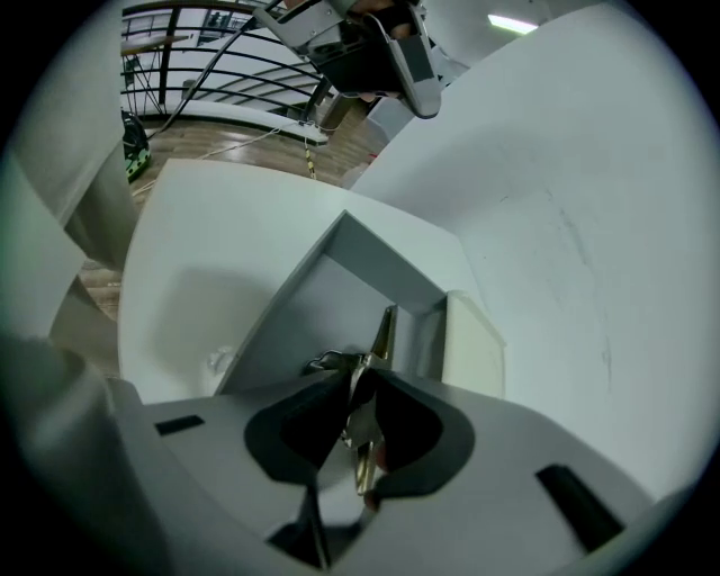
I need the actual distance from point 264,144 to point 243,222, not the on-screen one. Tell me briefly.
About 164.7 cm.
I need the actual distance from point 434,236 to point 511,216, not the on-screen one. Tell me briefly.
About 23.9 cm.
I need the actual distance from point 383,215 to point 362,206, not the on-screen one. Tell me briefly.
About 4.1 cm.
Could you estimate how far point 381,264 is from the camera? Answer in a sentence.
Point 381,264 sits about 15.8 cm away.
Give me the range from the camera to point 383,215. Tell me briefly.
Approximately 26.8 cm.
